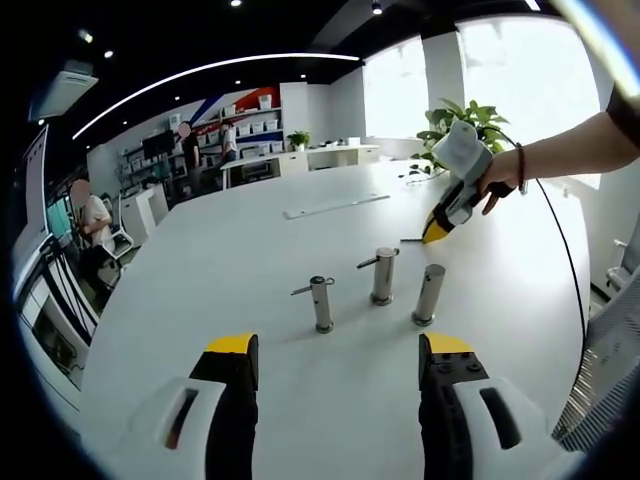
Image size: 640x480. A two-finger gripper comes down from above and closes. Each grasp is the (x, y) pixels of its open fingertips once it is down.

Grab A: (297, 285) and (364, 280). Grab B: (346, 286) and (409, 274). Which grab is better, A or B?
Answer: B

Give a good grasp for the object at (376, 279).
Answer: [[348, 283], [406, 274]]

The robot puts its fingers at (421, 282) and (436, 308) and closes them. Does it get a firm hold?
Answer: Yes

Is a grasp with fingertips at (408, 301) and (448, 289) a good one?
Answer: Yes

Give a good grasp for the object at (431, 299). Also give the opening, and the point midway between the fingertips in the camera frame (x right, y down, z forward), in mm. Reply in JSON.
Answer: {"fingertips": [[409, 290], [449, 299]], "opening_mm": 41, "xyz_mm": [92, 50, 187]}

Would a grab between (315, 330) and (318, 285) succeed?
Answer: Yes

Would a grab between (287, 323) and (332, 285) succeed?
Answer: Yes

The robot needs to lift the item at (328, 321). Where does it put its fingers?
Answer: [[305, 329], [338, 288]]

